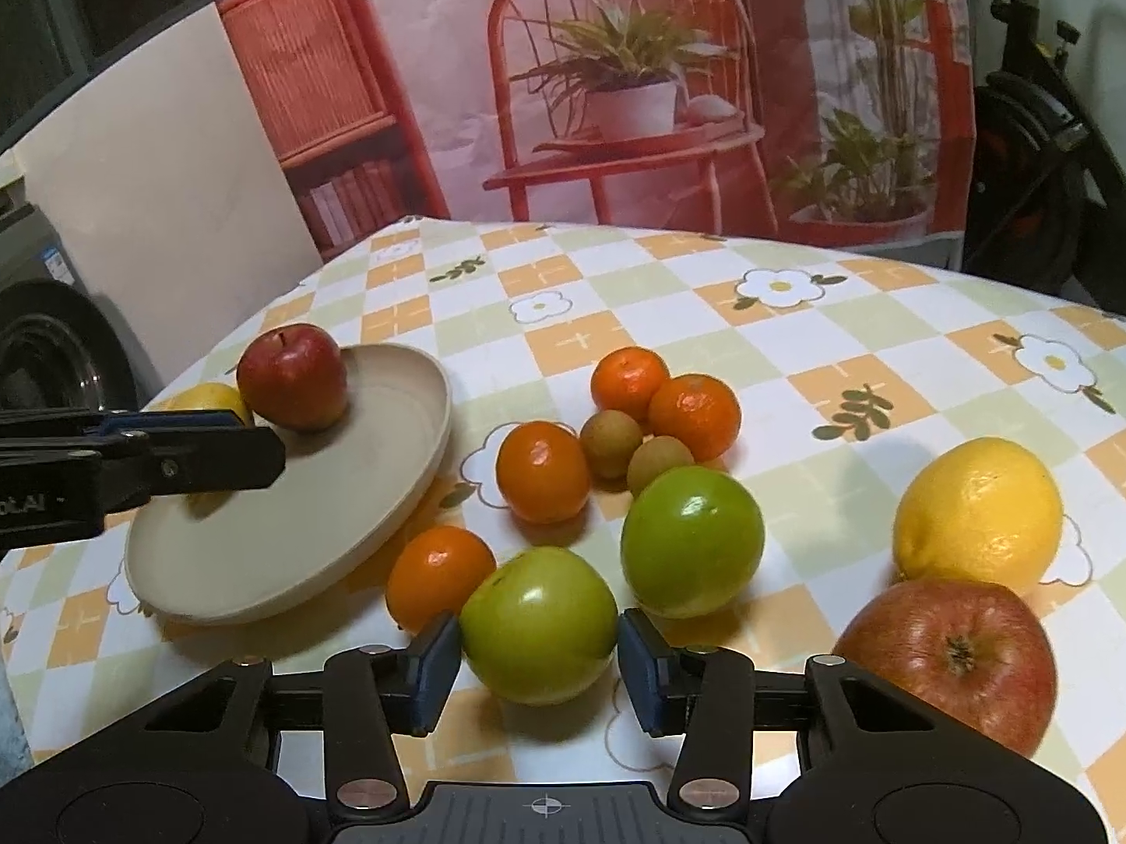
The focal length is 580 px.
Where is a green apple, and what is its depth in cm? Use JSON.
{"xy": [537, 623], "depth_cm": 13.3}
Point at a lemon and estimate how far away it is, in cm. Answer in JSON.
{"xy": [983, 514], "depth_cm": 13.1}
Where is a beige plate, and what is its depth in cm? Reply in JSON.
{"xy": [244, 556], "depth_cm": 26.0}
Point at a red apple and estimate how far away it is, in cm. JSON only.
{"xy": [291, 373], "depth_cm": 28.4}
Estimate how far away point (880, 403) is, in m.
0.237
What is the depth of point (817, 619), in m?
0.175
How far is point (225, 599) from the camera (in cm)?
24.0
